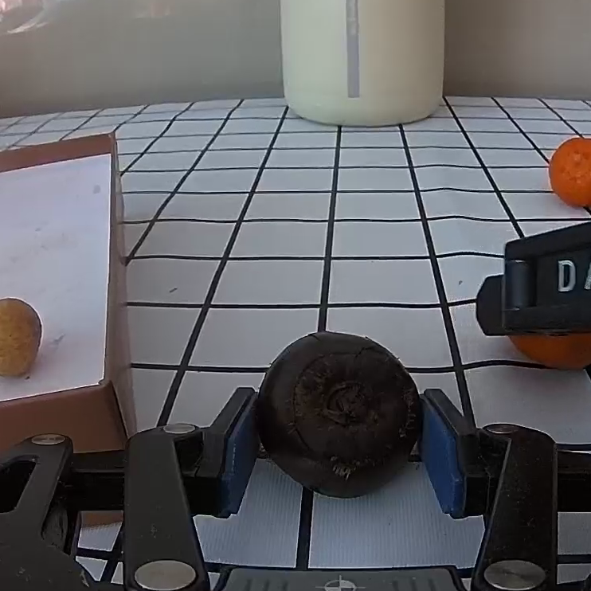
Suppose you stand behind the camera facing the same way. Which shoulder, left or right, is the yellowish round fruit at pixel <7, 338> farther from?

right

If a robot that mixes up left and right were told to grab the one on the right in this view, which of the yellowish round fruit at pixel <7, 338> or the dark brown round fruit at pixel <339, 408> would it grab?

the yellowish round fruit

